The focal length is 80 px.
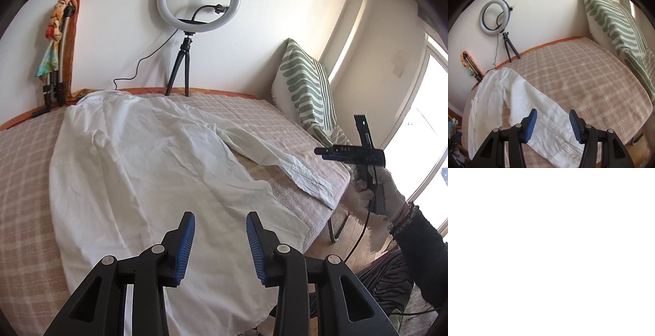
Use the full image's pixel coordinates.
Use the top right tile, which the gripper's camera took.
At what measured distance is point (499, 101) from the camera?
252mm

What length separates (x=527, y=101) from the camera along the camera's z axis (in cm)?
22.8

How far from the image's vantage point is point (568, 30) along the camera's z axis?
0.450 metres

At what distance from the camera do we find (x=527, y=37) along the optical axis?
1.421 feet

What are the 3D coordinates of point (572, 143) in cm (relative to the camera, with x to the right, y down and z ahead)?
(4.4, 11.9, 14.1)

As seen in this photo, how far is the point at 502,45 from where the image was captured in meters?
0.415

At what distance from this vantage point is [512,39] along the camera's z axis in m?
0.410

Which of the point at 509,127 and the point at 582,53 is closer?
the point at 509,127

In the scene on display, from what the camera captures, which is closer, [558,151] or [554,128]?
[558,151]

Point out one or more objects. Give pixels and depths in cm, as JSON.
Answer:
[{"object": "sleeve cuff", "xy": [565, 155], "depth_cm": 12.8}]

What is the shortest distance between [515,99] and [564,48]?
0.341m

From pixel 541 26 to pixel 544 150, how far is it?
614mm

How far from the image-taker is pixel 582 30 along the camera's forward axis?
459 millimetres

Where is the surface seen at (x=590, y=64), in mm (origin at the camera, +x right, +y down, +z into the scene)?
(146, -96, 266)

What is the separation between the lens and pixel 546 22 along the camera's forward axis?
383 mm

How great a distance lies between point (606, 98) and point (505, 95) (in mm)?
327

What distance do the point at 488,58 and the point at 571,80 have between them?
2.061 ft

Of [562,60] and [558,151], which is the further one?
[562,60]
